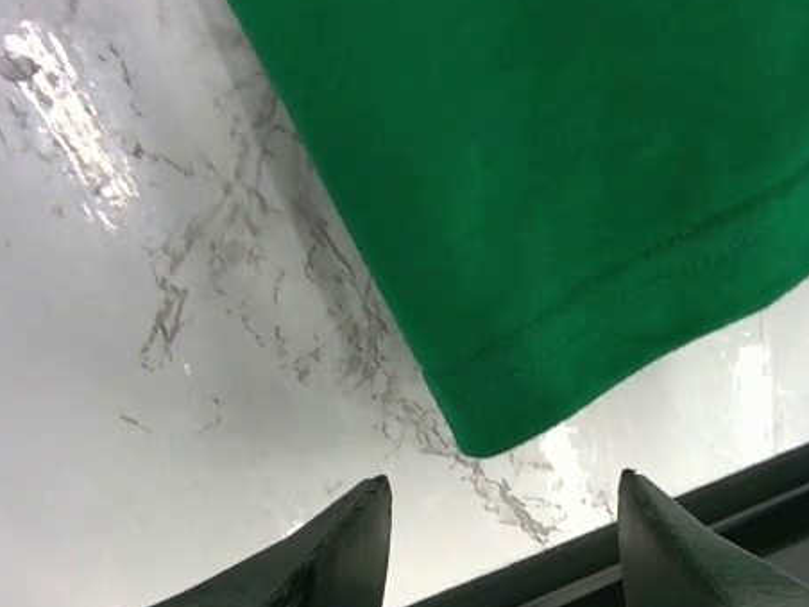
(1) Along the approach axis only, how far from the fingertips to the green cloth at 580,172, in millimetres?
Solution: 36 mm
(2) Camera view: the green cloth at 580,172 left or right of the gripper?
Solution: Right
